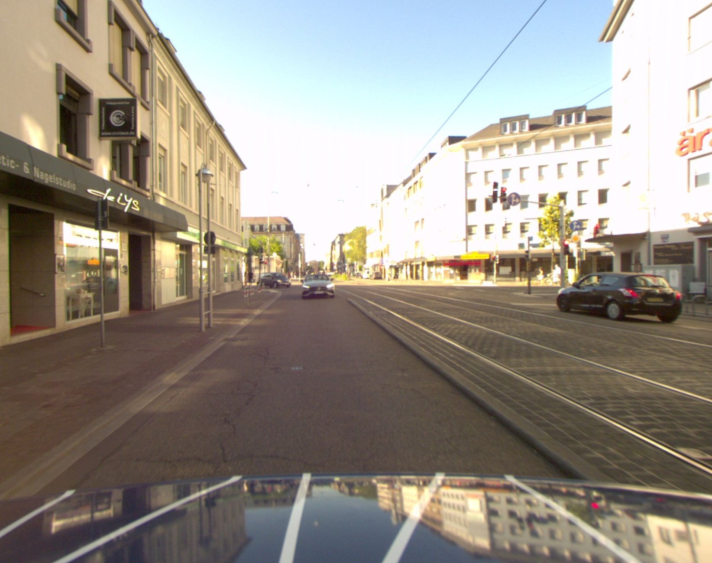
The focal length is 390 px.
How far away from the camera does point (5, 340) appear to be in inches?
290

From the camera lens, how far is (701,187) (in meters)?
21.1

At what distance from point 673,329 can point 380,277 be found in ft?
218

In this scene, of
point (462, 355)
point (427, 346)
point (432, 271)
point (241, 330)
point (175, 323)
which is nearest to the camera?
point (462, 355)

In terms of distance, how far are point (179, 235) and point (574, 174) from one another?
4307cm

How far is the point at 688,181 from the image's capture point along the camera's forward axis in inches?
767

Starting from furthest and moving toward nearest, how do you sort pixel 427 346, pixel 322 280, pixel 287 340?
1. pixel 322 280
2. pixel 287 340
3. pixel 427 346

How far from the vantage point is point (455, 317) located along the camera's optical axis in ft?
45.3

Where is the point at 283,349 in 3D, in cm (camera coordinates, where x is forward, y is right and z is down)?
(869, -170, 152)

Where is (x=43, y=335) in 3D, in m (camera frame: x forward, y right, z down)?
(8.45, -7.43, 1.29)

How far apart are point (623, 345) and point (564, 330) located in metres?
2.16

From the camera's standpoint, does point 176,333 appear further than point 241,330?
No

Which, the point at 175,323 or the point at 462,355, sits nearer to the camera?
the point at 462,355

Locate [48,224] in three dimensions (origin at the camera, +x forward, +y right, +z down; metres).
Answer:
(8.72, -7.56, -1.38)

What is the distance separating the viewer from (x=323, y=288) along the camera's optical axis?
22.3 meters

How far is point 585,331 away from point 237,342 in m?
9.04

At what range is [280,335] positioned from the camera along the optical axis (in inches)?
415

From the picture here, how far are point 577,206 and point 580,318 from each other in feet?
115

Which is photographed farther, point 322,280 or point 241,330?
point 322,280

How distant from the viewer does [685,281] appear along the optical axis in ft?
63.2

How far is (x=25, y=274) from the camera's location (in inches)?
341

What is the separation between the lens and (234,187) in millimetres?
31485

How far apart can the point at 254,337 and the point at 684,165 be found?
2076 cm
